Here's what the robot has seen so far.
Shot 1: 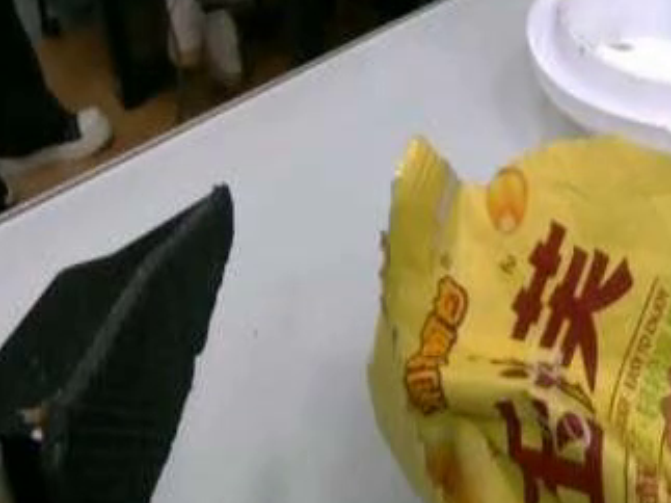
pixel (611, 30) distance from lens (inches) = 9.5
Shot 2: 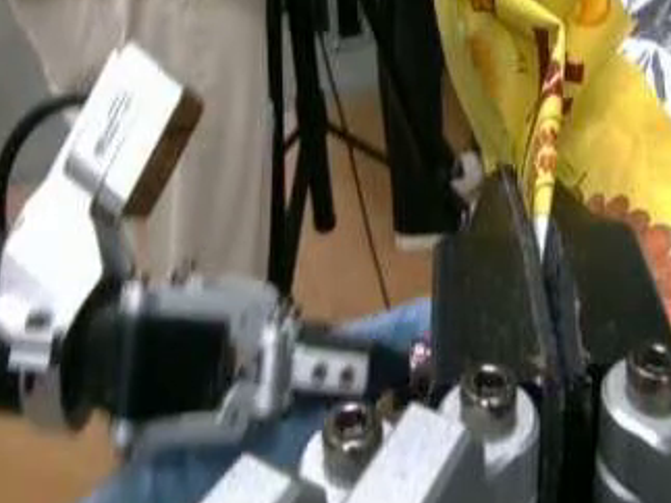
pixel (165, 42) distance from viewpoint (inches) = 28.5
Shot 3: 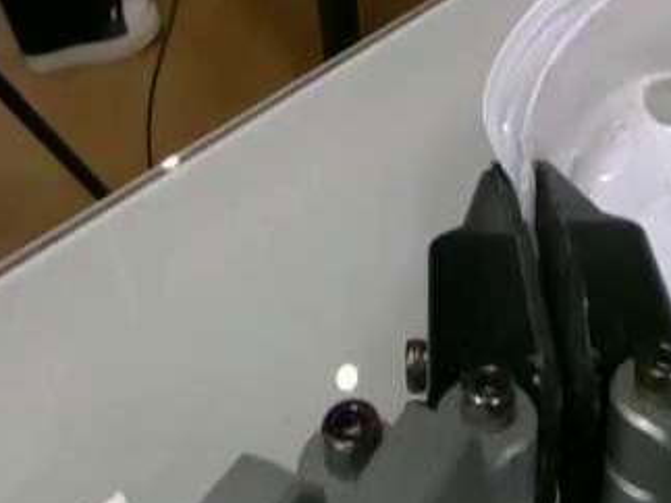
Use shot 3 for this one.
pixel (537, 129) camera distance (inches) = 5.8
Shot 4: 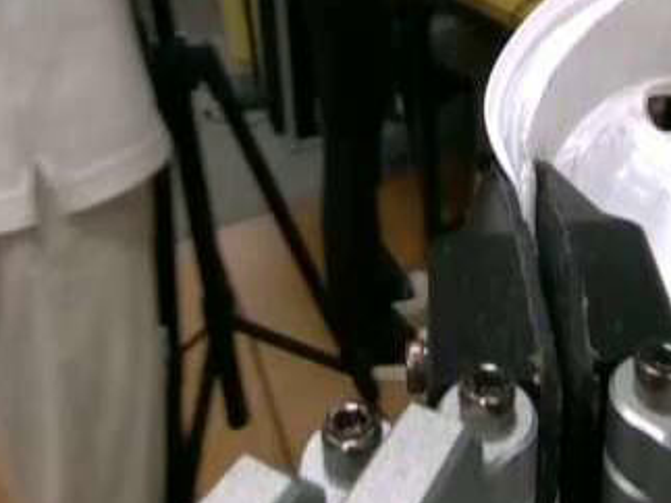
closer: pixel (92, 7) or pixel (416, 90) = pixel (92, 7)
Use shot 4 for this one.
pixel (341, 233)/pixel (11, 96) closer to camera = pixel (11, 96)
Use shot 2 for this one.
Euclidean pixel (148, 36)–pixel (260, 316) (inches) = 20.4
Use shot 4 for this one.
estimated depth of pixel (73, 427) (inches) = 29.9
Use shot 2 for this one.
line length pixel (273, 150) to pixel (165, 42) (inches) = 6.6
